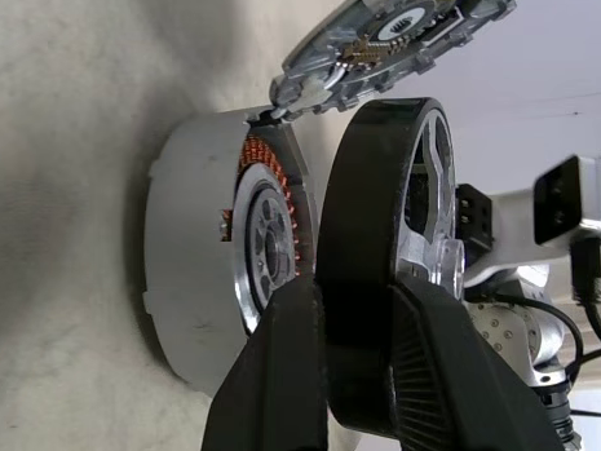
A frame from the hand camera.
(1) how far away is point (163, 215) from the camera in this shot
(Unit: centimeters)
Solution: About 14.8 centimeters.
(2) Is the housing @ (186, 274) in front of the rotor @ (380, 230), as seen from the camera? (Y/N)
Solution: N.
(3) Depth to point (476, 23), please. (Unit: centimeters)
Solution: About 17.9 centimeters.
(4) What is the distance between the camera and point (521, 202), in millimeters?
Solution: About 297 millimeters.
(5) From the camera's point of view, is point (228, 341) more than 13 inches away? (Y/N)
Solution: N.
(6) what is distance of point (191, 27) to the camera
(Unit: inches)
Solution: About 7.7 inches.
